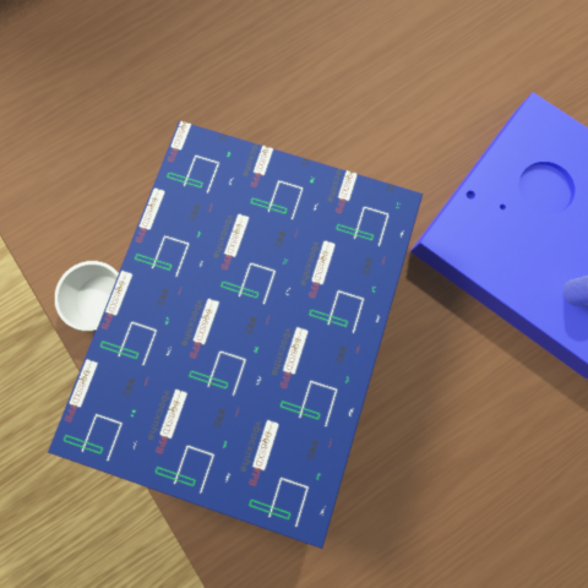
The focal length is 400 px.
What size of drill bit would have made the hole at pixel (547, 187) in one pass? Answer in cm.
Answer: 4.5 centimetres
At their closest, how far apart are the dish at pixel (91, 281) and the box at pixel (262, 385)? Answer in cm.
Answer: 2.0 centimetres
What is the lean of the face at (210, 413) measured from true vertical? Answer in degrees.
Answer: 90 degrees
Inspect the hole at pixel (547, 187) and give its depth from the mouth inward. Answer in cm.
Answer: 0.5 centimetres
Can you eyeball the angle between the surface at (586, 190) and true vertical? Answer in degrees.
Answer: 90 degrees
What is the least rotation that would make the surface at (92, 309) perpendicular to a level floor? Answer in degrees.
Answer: 90 degrees
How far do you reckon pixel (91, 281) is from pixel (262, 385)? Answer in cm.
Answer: 19.0 centimetres
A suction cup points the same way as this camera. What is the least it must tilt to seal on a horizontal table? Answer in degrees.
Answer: 9 degrees
